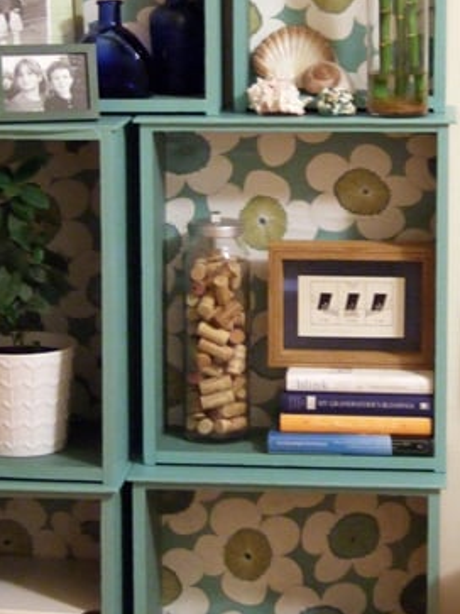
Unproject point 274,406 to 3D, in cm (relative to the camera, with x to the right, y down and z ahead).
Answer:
(8, 17, 305)

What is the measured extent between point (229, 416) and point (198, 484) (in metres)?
0.16

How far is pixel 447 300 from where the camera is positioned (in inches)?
111

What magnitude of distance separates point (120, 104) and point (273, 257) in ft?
1.20

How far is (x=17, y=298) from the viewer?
2809 mm

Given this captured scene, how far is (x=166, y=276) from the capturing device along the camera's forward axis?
302cm

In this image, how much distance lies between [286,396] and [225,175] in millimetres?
407

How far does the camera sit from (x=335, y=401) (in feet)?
9.33

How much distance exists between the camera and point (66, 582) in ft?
9.72

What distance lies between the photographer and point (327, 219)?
2999 millimetres

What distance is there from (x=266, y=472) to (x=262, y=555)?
32 centimetres

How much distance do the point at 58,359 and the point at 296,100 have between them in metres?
0.56

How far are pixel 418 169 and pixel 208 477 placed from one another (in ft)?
2.08

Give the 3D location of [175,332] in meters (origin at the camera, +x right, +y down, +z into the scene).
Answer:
(-0.09, 0.04, 3.04)

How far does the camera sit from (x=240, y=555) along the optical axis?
122 inches

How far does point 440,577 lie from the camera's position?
3.07 meters

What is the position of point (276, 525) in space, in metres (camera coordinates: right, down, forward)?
(0.08, 0.38, 3.08)

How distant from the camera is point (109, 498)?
9.07 feet
